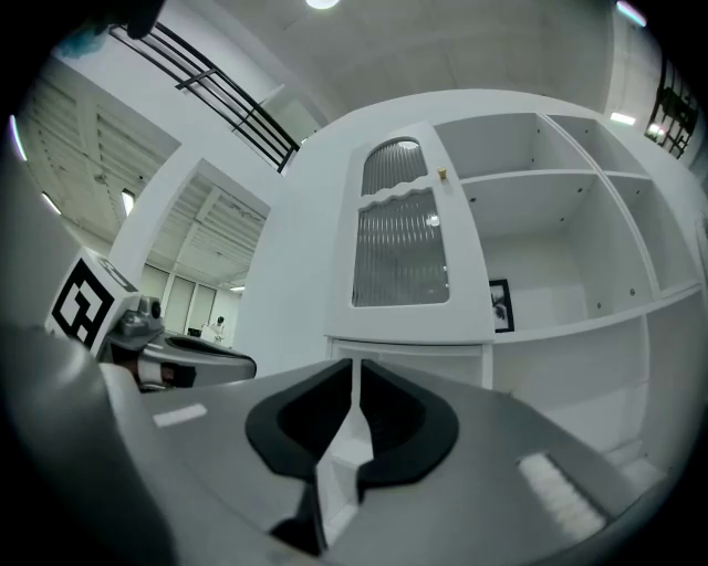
Where in the image do you see the small gold knob, and how far from the camera (in mm)? Not visible? Then just say null.
Answer: x=441, y=173, 288mm
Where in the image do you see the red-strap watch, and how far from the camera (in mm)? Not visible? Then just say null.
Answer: null
How far is the spot at x=344, y=280 from me, looking through this camera, in mm? No need to be exact. Tell me briefly.
Answer: Roughly 346mm from the viewpoint.
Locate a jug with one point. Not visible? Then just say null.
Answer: null
